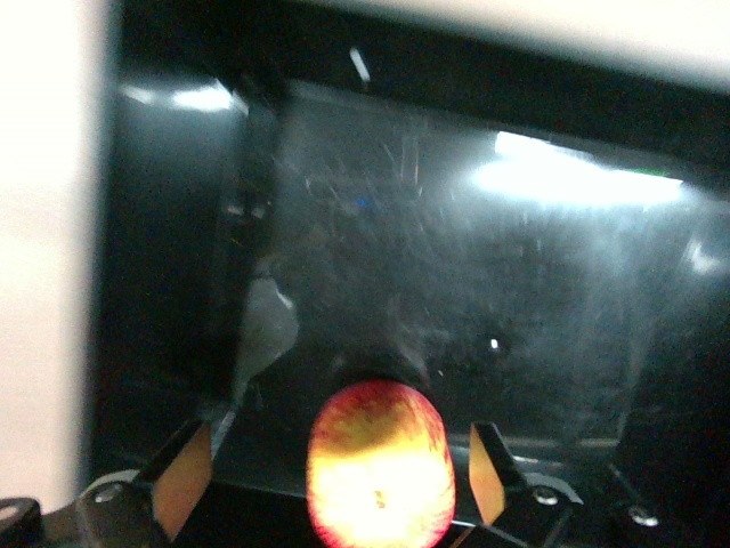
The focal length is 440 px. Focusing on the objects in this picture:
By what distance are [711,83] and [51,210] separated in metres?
0.279

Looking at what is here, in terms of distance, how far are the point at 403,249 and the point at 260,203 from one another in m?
0.075

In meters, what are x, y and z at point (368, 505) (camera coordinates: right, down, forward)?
(0.000, 0.089, 0.174)

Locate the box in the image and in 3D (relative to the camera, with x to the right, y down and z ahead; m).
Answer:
(456, 228), at (0.044, -0.025, 0.221)

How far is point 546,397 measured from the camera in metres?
0.238

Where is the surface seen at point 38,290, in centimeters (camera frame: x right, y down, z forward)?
(-17.6, 0.6, 23.3)

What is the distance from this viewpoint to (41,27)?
0.206 meters

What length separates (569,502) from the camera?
103 millimetres

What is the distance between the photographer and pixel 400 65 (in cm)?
15.5

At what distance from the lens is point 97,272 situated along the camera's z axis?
13.5 centimetres

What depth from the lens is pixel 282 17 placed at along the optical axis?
5.23 inches

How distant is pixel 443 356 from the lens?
0.771 ft

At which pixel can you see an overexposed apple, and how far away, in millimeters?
(382, 466), 176 millimeters

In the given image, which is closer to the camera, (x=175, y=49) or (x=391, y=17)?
(x=391, y=17)

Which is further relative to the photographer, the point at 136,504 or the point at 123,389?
the point at 123,389

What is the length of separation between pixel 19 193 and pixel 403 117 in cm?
19.7

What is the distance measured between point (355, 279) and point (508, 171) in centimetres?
9.2

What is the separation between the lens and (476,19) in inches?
7.93
